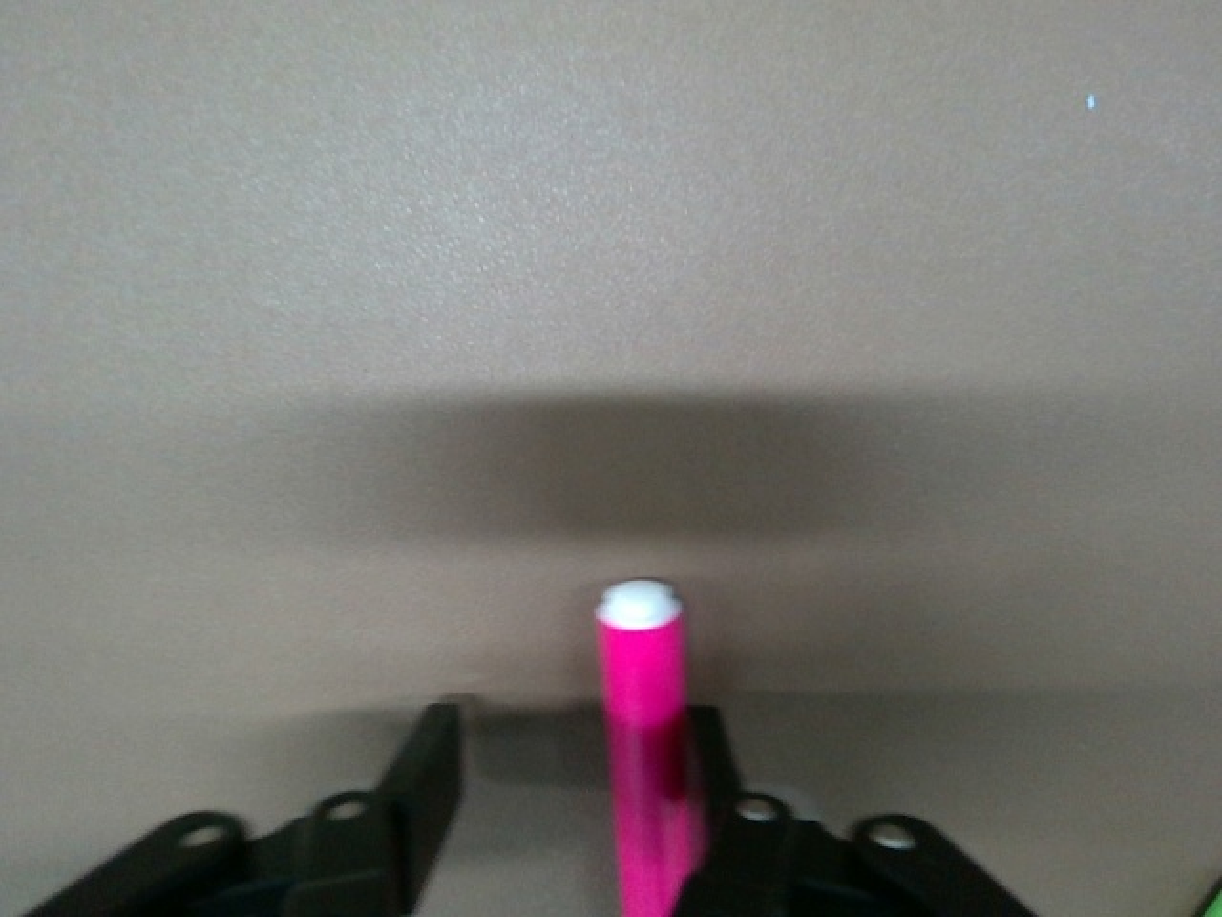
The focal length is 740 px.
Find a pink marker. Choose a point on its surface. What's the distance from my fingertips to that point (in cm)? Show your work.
Where the fingertips would meet: pixel (570, 746), depth ≈ 16.4 cm
Pink marker: pixel (638, 612), depth ≈ 14.0 cm
Forward = object depth - fingertip depth = 14.0 - 16.4 = -2.4 cm
Right of the fingertips ≈ 1.4 cm
Down from the fingertips ≈ -3.5 cm
Total distance = √(forward² + right² + down²) = √((-2.4)² + 1.4² + (-3.5)²) = 4.5 cm
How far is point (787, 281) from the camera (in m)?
0.143
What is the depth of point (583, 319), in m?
0.143
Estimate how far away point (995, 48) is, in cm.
13.5
